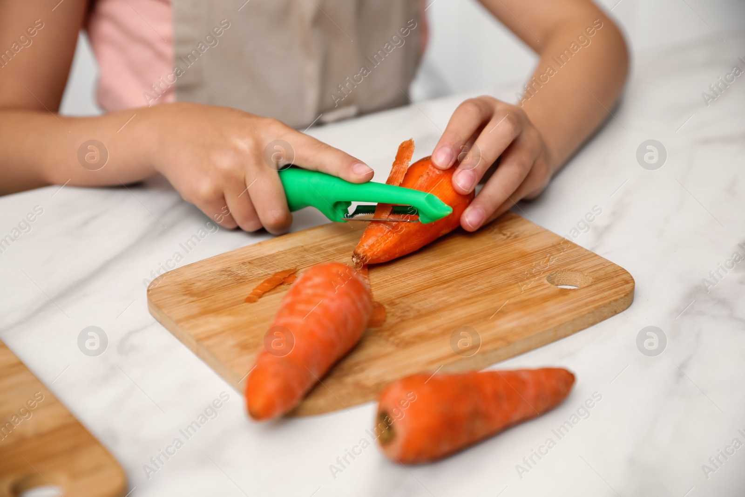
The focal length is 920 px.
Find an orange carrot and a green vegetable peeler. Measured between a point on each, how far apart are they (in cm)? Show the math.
Orange carrot: at (461, 409), depth ~ 53.6 cm
Green vegetable peeler: at (349, 192), depth ~ 69.4 cm
Gap in the image plane ~ 15.3 cm
Depth gap = 69.4 - 53.6 = 15.8 cm
Straight-line distance = sqrt(gap in the image plane**2 + depth gap**2) = sqrt(15.3**2 + 15.8**2) = 22.0 cm
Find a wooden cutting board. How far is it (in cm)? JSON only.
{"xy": [416, 294], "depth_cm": 66.7}
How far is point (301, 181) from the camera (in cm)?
72.3
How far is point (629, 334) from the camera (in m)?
0.638
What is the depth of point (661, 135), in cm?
92.0
